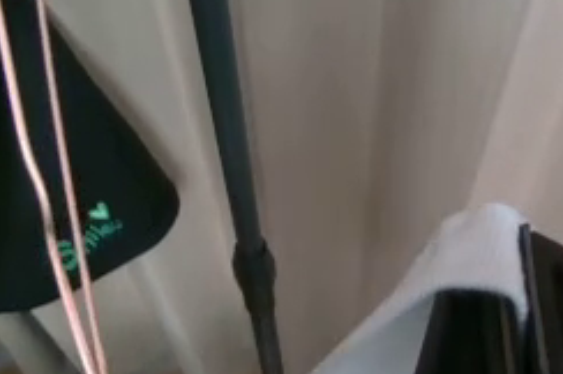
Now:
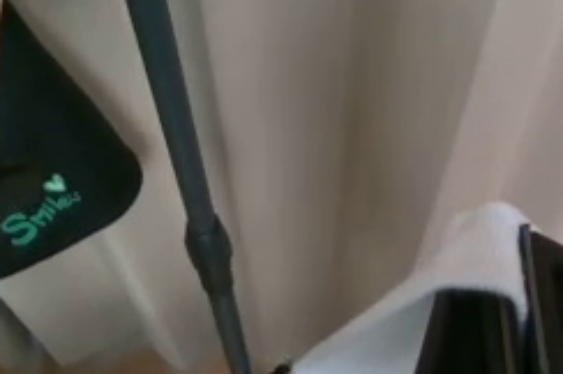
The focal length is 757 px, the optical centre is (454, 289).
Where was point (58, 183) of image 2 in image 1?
[102, 211]
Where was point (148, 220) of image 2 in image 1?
[183, 246]
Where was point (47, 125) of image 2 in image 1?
[95, 155]
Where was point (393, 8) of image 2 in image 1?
[422, 38]
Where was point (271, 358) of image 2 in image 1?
out of view
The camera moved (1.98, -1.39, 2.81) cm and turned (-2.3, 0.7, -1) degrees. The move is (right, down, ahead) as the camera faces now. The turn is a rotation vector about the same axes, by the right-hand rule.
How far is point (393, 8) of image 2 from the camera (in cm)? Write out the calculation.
Match in image 1: (422, 38)
Lens distortion: small
With the camera's turn undone = (422, 38) rotated by (2.3, -0.7, 1) degrees = (417, 3)
Shift in x = 417 − 393 = 24 px
Pixels from centre = 417 − 454 = -37 px
Depth = (focal length × move right − pixels from centre × move ahead) ÷ shift = (757 × 1.98 − (-37) × 2.81) ÷ 24 = (1498.86 − (-103.97)) ÷ 24 = 1602.83 ÷ 24 = 66.8 cm
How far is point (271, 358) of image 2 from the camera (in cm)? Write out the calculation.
Match in image 1: out of view, so can't triangulate
Depth ≈ 132.2 cm
